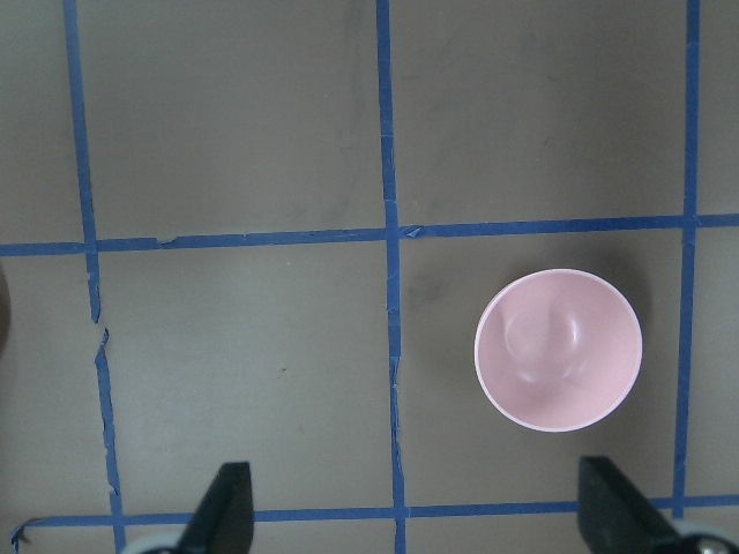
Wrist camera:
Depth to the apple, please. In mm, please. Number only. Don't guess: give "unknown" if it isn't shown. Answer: unknown
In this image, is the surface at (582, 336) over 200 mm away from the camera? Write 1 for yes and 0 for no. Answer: 1
